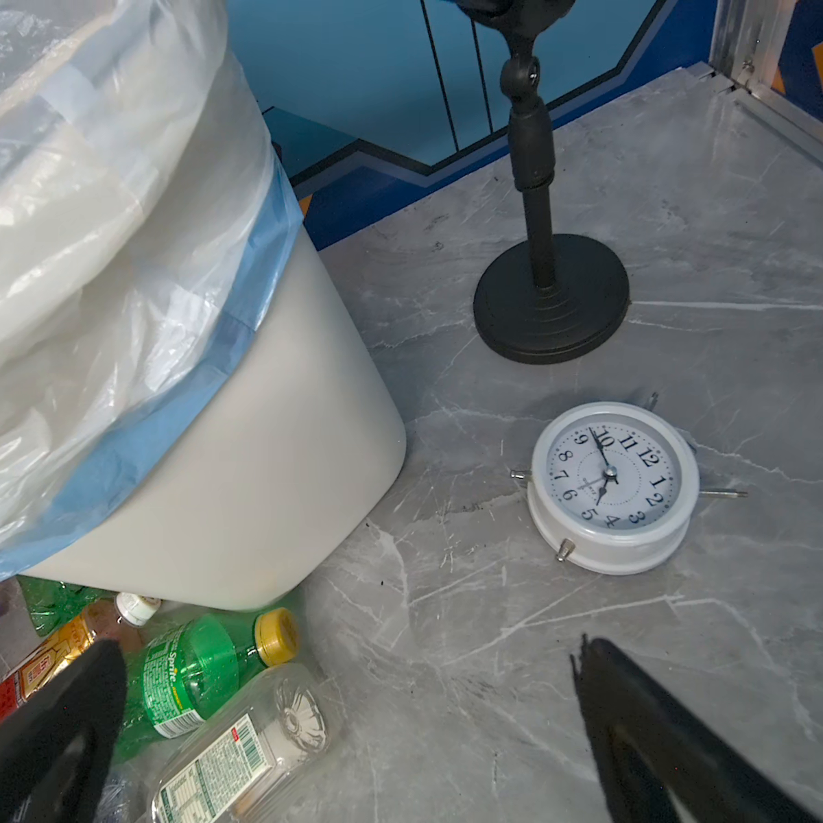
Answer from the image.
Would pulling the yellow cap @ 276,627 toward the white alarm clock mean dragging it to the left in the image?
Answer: No.
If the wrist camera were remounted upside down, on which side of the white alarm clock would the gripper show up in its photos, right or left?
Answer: Right.
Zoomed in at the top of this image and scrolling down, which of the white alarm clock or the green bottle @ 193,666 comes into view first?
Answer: The white alarm clock.
